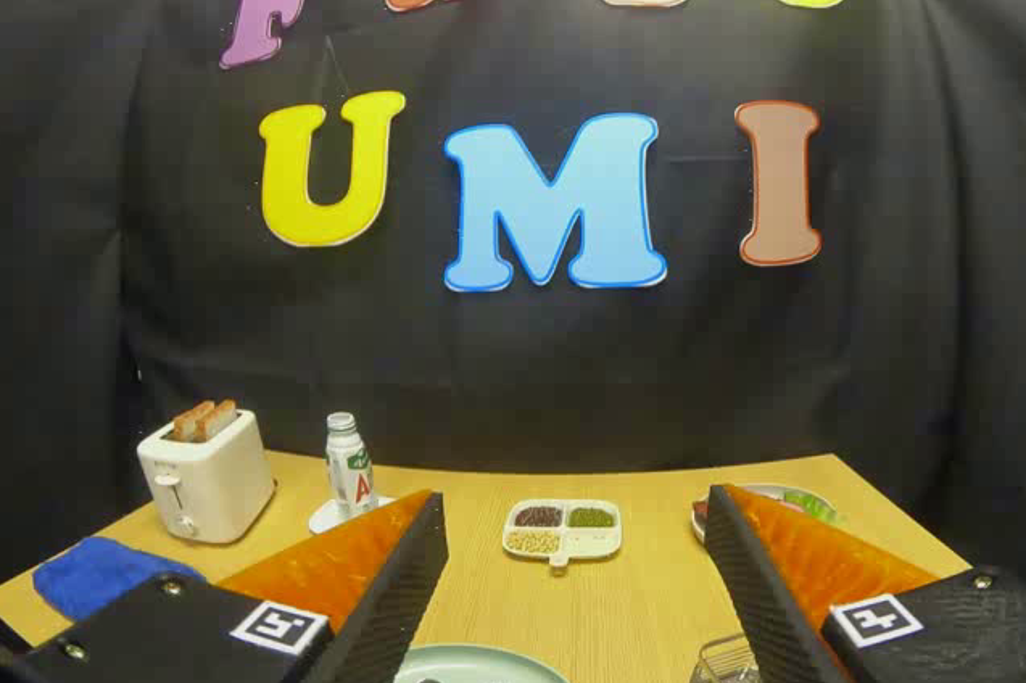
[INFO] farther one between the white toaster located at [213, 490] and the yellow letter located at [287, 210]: The yellow letter.
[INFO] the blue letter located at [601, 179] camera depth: 0.842 m.
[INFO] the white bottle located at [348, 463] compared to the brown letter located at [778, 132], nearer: The white bottle.
